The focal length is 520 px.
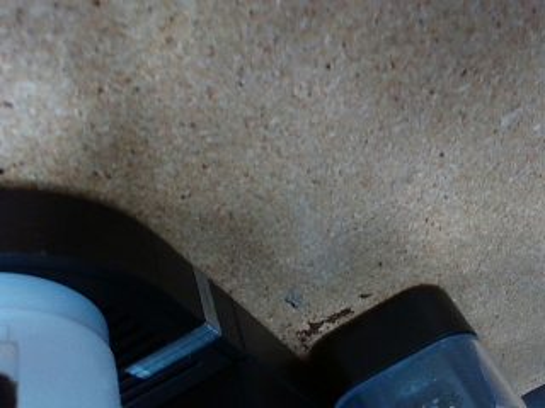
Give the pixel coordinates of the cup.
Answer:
(43, 349)

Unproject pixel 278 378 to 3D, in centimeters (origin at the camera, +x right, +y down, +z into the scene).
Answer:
(-0.1, 7.0, 20.8)

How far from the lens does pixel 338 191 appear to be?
0.194 metres

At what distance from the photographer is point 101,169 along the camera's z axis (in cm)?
15.7

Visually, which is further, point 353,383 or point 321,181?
point 353,383

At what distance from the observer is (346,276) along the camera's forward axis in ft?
0.756

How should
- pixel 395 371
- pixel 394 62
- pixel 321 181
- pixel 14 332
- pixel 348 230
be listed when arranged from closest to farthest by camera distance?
pixel 14 332 → pixel 394 62 → pixel 321 181 → pixel 348 230 → pixel 395 371

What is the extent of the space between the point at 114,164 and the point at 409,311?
6.09 inches

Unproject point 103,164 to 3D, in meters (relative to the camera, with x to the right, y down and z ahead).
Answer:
(-0.053, -0.012, 0.156)

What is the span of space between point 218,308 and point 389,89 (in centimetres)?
9.8

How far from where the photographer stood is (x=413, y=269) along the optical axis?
24.3 cm

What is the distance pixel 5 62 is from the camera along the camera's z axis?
0.129m

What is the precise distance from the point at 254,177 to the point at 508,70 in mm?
95

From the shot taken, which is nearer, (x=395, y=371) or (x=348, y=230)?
(x=348, y=230)

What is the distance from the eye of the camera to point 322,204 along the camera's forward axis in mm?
196

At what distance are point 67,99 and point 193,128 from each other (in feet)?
0.117

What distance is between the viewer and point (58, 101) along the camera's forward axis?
140 mm

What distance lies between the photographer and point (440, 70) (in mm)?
172
